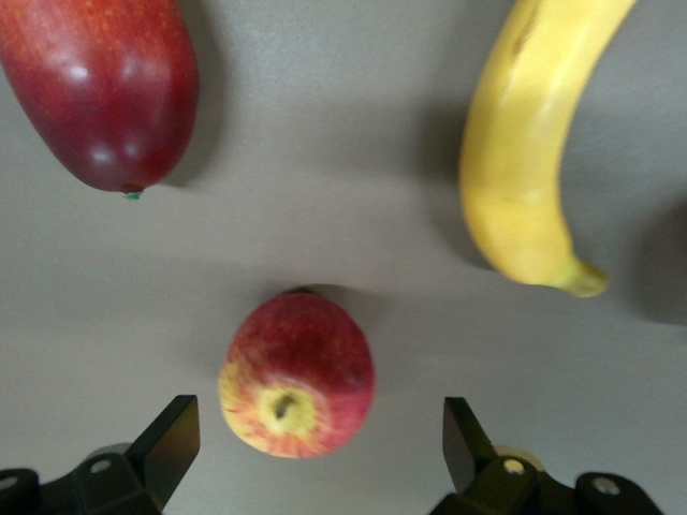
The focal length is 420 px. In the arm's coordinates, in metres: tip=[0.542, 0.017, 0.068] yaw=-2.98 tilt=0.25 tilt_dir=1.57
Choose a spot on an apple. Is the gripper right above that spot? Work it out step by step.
Apple: at (297, 376)
Going straight down, the gripper lands at: (322, 406)
Gap right in the picture ~ -0.009 m
Gap up in the picture ~ 0.014 m
Picture right, in the arm's axes = (cos(yaw), sin(yaw)) = (cos(-2.98), sin(-2.98)) = (-0.987, -0.161)
Picture up, in the arm's axes = (-sin(yaw), cos(yaw)) = (0.161, -0.987)
Move = gap right * picture right + gap up * picture up = -0.009 * (-0.987, -0.161) + 0.014 * (0.161, -0.987) = (0.011, -0.012) m
Target = tip + move = (0.542, 0.017) + (0.011, -0.012) = (0.553, 0.005) m
Distance to move = sqrt(0.011**2 + (-0.012)**2) = 0.016 m
Lined up (within 0.02 m)? 0.016 < 0.02, so yes
